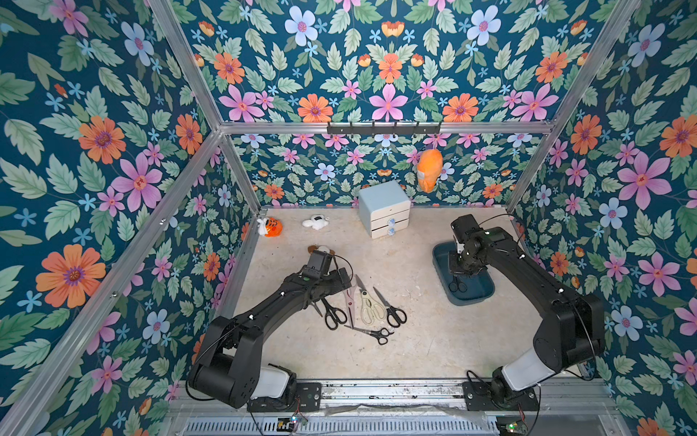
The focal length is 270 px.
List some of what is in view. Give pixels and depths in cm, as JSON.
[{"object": "cream kitchen scissors", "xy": [371, 308], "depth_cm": 91.6}, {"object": "small thin black scissors", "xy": [382, 335], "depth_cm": 86.1}, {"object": "black handled scissors", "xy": [396, 317], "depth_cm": 90.2}, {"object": "white mini drawer cabinet", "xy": [384, 208], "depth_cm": 101.0}, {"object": "orange plush toy hanging", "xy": [430, 165], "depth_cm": 98.3}, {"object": "black hook rail", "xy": [351, 130], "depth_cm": 93.6}]
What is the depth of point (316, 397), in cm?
75.0
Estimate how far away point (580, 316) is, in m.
0.44
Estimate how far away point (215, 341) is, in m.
0.44
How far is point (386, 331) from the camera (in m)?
0.87
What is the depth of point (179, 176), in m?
0.78
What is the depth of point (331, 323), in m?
0.89
